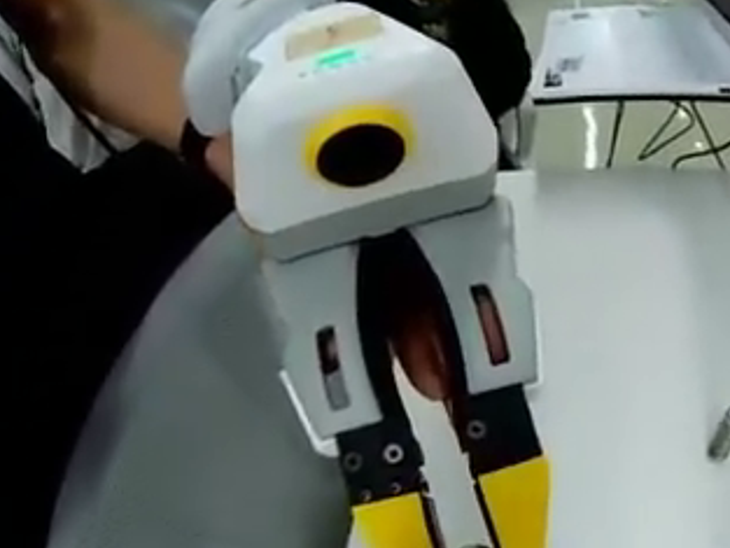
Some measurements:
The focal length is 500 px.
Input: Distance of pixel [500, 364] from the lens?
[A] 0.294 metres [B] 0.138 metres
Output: B
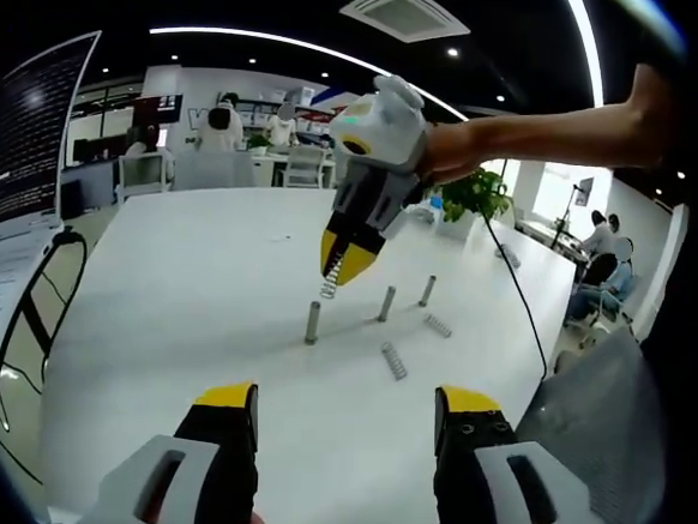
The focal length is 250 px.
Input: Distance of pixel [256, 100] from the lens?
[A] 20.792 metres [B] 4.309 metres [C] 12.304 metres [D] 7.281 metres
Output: B
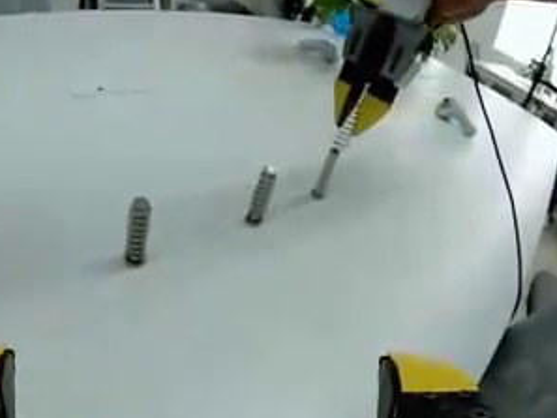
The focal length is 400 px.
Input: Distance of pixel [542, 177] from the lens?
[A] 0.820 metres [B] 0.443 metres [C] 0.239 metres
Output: A
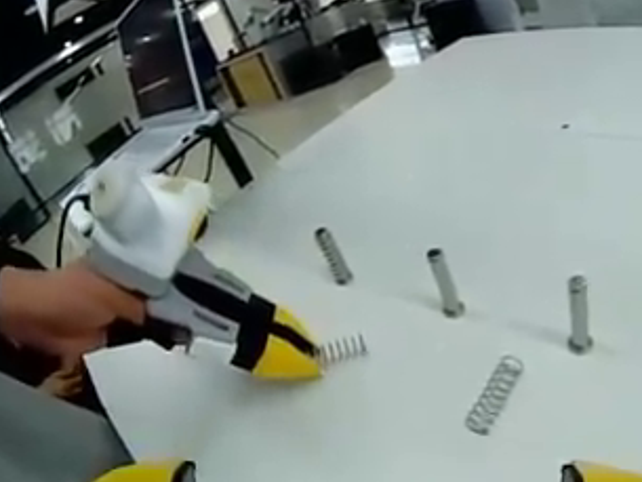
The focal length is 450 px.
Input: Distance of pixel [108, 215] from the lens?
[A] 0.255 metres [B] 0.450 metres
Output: A
